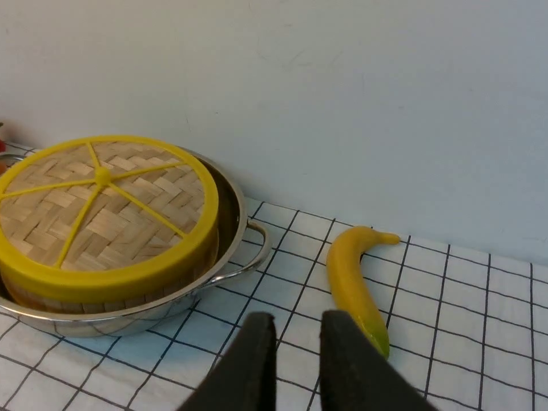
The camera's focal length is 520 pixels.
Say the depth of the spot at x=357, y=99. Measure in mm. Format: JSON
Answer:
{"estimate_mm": 562}
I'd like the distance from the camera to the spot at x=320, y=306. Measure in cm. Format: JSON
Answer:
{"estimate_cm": 54.3}
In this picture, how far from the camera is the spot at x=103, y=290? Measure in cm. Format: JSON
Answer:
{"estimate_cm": 44.5}
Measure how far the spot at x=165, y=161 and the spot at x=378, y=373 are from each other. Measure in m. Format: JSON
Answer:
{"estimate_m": 0.501}
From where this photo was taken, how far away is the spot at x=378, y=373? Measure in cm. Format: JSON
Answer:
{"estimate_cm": 8.6}
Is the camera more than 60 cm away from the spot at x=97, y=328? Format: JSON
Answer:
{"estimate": false}
